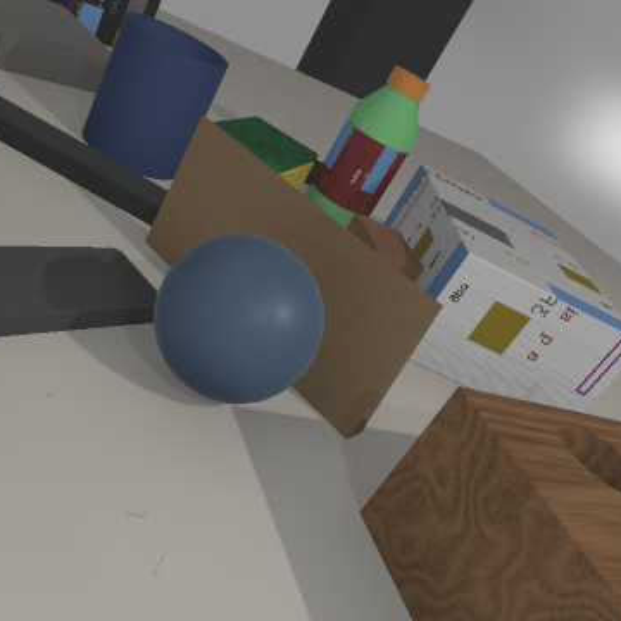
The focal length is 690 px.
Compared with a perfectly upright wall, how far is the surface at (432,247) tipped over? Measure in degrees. 0 degrees
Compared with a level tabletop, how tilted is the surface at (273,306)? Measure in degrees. 48 degrees
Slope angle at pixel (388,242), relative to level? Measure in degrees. 0 degrees
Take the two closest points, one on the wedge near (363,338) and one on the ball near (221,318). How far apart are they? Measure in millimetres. 12 millimeters
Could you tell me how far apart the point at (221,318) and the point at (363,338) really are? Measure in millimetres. 77 millimeters
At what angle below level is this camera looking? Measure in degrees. 24 degrees
